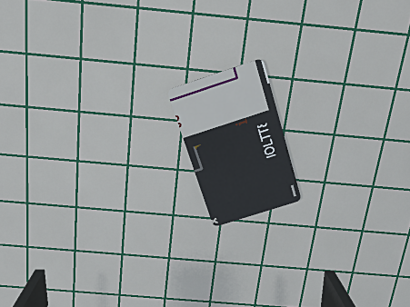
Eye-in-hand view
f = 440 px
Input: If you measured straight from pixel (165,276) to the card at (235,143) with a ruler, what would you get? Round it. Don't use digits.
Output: Nine centimetres
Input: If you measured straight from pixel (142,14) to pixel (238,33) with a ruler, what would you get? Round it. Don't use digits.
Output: Five centimetres
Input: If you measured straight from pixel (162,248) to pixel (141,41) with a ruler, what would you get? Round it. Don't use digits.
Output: Twelve centimetres
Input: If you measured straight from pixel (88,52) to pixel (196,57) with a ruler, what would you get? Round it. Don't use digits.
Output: Six centimetres
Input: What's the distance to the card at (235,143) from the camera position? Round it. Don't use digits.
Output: Twenty-five centimetres
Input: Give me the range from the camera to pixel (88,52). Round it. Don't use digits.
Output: Twenty-three centimetres
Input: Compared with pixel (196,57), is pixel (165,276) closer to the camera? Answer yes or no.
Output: No
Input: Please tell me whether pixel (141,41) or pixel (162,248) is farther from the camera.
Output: Pixel (162,248)
